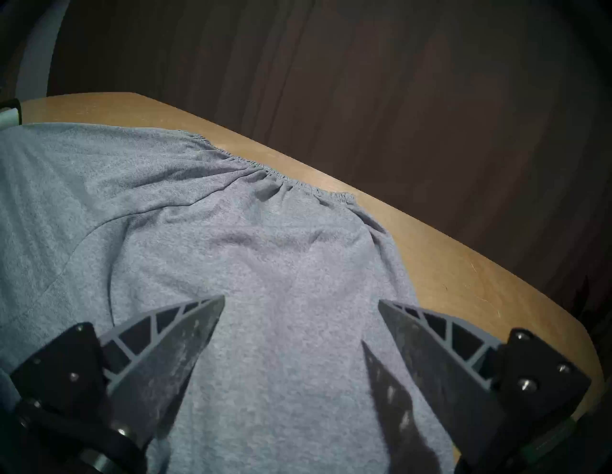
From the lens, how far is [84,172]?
0.166 metres

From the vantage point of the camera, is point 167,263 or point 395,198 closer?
point 167,263

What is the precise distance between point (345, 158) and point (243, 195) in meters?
0.894

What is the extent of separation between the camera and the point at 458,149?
0.820 m

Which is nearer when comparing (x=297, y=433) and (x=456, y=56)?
(x=297, y=433)

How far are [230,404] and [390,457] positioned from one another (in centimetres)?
7.0

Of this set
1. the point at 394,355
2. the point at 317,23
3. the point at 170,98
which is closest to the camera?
the point at 394,355

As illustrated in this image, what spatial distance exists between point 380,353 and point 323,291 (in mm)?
48

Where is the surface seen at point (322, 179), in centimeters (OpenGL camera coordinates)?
(3.3, 9.0, -37.4)

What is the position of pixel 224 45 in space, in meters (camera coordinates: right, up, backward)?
(-0.380, 0.920, -0.993)

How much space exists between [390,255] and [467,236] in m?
0.930

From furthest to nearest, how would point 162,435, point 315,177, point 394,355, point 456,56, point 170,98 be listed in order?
point 170,98 → point 456,56 → point 315,177 → point 394,355 → point 162,435

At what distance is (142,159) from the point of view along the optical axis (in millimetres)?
208

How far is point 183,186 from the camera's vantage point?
19.1 cm

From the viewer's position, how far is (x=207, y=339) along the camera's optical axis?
9.9 cm

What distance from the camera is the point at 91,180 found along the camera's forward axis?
16.1 centimetres

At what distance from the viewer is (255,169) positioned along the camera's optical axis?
25.8 centimetres

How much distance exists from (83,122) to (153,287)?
13.17 inches

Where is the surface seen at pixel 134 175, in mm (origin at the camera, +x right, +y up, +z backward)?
(-140, 50, -178)

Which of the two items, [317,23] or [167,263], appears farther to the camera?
[317,23]

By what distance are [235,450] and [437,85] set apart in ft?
3.563

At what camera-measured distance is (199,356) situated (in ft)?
0.303

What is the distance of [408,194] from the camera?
0.961 m
